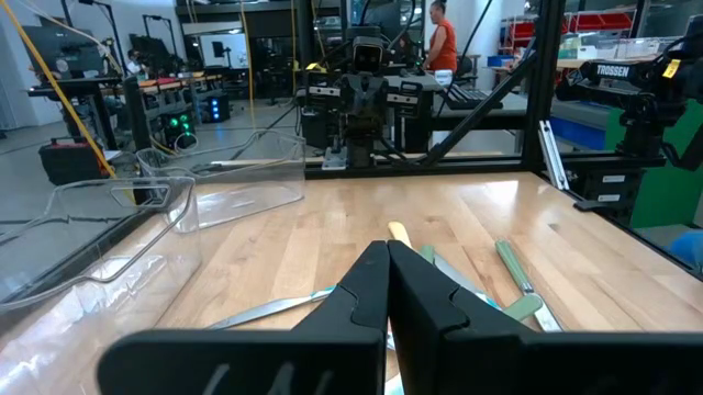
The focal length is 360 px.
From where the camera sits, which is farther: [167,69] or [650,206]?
[167,69]

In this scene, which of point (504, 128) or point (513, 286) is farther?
point (504, 128)

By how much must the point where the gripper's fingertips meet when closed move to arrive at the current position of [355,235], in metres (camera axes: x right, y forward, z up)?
(-0.009, 0.403, -0.030)

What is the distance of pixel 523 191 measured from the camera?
2.095 feet

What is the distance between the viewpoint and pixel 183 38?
15.417 feet

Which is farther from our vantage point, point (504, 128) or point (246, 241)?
point (504, 128)

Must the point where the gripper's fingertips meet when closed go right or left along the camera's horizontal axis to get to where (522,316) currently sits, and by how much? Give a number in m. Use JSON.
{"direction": "right", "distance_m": 0.140}

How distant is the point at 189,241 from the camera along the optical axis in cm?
44.8

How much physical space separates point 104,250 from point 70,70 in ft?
14.169

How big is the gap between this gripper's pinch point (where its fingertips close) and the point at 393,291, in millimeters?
20

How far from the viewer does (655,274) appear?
38.9 centimetres

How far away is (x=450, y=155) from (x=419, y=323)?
784 millimetres

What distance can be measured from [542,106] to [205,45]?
16.697ft

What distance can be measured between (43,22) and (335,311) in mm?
5022

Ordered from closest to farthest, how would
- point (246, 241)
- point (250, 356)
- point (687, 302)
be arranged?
point (250, 356) < point (687, 302) < point (246, 241)

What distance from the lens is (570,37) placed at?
2435mm

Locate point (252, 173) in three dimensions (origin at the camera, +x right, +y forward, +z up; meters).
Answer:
(-0.210, 0.732, 0.056)

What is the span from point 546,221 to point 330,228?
1.055ft

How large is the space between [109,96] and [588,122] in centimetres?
476.2

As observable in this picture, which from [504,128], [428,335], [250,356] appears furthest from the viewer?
[504,128]

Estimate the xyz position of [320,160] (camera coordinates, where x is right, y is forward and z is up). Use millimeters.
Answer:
(-78, 817, 93)

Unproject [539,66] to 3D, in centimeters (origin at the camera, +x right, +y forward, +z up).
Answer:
(34.8, 66.2, 25.3)

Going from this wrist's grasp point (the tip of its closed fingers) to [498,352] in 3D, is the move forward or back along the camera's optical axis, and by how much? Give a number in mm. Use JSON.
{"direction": "back", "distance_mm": 68}

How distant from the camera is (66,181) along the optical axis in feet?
11.200

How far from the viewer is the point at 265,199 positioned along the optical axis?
64.9 centimetres

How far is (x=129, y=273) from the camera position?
0.396 metres

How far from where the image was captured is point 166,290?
399 millimetres
